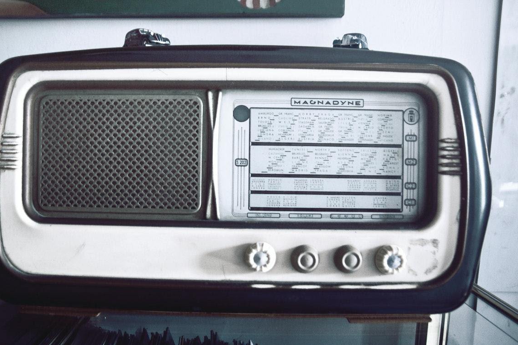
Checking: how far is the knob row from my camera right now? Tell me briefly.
Depth: 458 mm.
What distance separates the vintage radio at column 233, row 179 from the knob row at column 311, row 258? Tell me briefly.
Straight line: 115 mm.
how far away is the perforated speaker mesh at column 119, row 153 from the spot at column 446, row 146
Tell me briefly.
Estimated: 335 mm.
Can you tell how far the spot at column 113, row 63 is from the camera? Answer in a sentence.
The depth is 474 mm.
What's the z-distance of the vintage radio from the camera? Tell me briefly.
Close to 485 mm.
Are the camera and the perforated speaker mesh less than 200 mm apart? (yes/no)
No
